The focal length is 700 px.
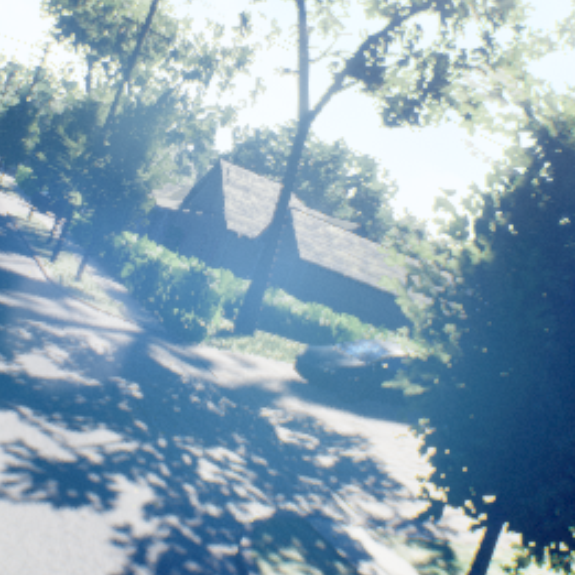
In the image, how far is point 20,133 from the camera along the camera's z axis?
163 ft

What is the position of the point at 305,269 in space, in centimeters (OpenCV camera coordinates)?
(72, -107, 3555)

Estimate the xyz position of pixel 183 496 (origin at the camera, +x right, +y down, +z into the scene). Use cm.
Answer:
(-142, 268, 973)

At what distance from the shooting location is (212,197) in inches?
1909

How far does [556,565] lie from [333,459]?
24.1ft

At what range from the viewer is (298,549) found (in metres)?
9.52

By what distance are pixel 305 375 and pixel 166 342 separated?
3.82 metres

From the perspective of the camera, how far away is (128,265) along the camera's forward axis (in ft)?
84.8

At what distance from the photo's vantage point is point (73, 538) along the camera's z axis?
7444 mm

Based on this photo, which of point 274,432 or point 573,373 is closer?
point 573,373

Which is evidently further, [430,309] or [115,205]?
[115,205]

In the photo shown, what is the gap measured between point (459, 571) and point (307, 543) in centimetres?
307

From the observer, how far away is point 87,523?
786cm

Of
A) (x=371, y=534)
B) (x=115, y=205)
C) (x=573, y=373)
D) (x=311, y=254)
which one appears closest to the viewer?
(x=573, y=373)

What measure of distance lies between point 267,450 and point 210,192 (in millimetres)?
37319

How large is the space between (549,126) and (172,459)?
7057 millimetres

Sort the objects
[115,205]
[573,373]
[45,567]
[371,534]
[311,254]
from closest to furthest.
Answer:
[573,373], [45,567], [371,534], [115,205], [311,254]

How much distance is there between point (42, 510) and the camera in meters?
7.70

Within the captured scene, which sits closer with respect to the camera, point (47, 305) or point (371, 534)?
point (371, 534)

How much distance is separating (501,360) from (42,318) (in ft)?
39.8

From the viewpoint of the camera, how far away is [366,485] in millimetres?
13766

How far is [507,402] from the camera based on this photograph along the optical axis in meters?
6.53

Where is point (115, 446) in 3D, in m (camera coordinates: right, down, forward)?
(-2.52, 2.22, 10.36)
